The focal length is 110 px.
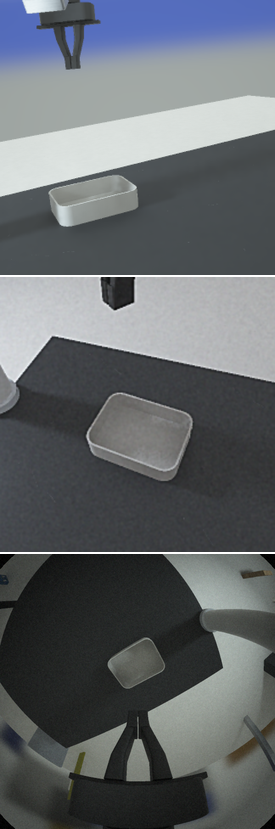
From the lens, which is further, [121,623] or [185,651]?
[185,651]

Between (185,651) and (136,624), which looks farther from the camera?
(185,651)

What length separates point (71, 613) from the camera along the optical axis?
284 mm

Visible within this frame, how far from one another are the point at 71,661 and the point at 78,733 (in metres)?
0.46

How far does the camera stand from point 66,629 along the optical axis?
0.32 m

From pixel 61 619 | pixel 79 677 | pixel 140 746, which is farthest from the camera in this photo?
pixel 140 746

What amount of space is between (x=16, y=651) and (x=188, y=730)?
216.0 centimetres

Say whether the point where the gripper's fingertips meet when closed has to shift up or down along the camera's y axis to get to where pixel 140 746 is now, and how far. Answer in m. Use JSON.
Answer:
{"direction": "down", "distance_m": 0.944}

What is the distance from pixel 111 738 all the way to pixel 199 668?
1.75 metres

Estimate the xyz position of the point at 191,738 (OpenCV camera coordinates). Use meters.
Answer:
(1.000, 0.865, 1.827)

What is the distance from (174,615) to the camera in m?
0.30

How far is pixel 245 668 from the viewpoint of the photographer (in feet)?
3.59

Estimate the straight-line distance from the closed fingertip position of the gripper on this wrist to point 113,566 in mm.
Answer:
449

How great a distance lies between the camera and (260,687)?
1264mm

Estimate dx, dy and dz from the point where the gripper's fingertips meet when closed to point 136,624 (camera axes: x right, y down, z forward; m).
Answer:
(-0.004, -0.246, 0.185)

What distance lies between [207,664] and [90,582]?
1.728 ft

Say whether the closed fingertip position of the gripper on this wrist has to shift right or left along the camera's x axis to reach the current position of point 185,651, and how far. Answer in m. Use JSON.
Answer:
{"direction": "right", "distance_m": 0.173}

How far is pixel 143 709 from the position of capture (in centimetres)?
50.4

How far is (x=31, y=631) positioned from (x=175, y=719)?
171.4cm

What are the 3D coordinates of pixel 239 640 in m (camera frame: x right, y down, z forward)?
(1.254, -0.625, 0.910)

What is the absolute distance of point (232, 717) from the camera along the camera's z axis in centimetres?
160.7

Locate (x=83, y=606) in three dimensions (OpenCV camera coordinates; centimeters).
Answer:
(-18.1, -28.3, 27.8)

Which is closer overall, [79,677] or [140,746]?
[79,677]

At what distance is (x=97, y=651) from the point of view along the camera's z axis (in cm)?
36.6

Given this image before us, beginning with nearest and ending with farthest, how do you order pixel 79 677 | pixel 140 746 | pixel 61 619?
pixel 61 619 < pixel 79 677 < pixel 140 746

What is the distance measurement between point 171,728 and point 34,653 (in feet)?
5.89

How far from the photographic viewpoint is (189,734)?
1753mm
